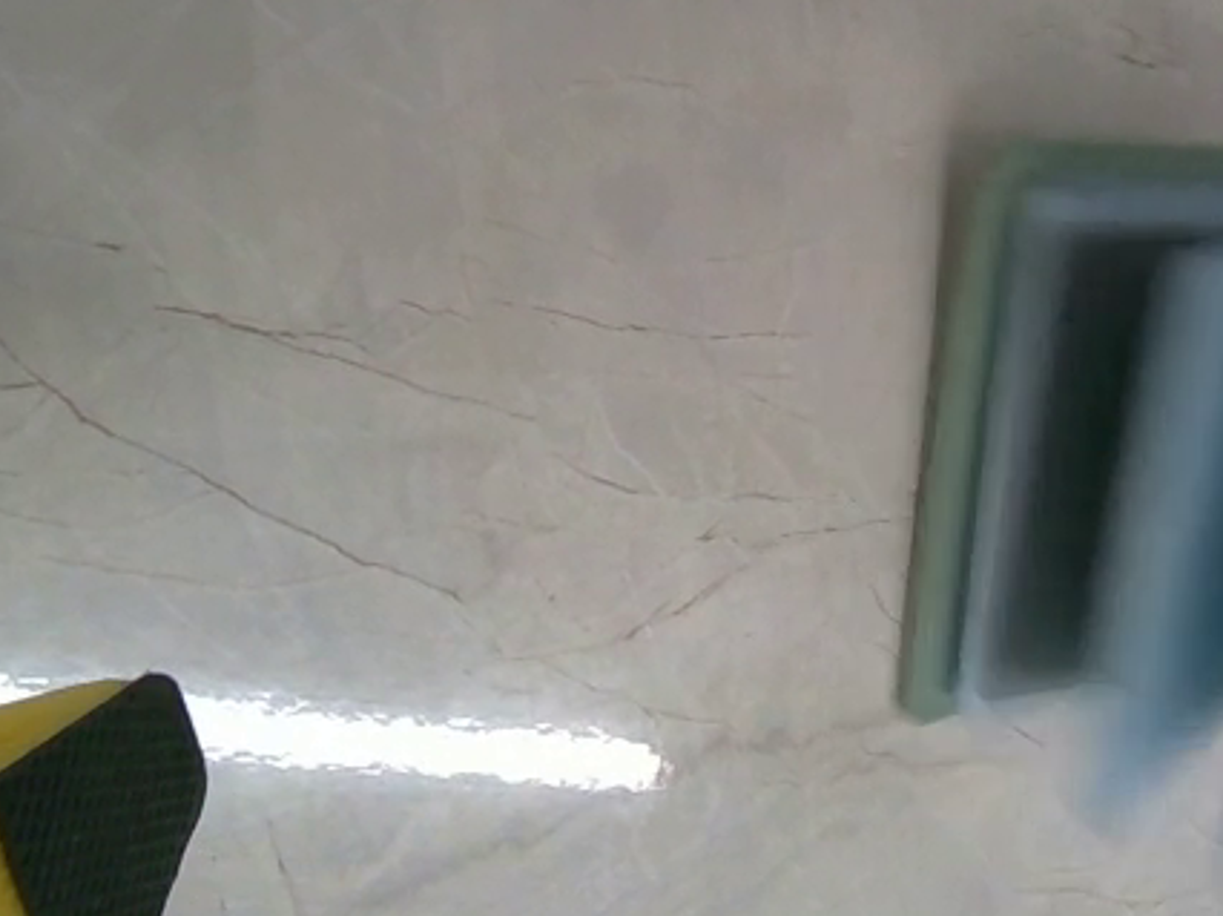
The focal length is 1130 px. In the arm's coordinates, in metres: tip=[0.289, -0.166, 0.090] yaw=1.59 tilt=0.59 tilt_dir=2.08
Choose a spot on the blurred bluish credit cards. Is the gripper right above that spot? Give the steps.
Blurred bluish credit cards: at (1212, 458)
Spot straight below the gripper: (473, 490)
Offset right in the picture ≈ 0.134 m
Offset up in the picture ≈ -0.014 m (measured parallel to the ground, though from here the point appears above the landing spot)
Picture right, in the arm's axes = (cos(yaw), sin(yaw)) = (cos(1.59), sin(1.59)) = (-0.019, 1.000)
Picture up, in the arm's axes = (-sin(yaw), cos(yaw)) = (-1.000, -0.019)
Move = offset right × picture right + offset up × picture up = 0.134 × (-0.019, 1.000) + (-0.014) × (-1.000, -0.019) = (0.011, 0.134) m
Target = tip + move = (0.289, -0.166) + (0.011, 0.134) = (0.300, -0.032) m
Length of the move = √(0.011² + 0.134²) = 0.134 m
Lined up (within 0.02 m)? 0.134 ≥ 0.02, so no
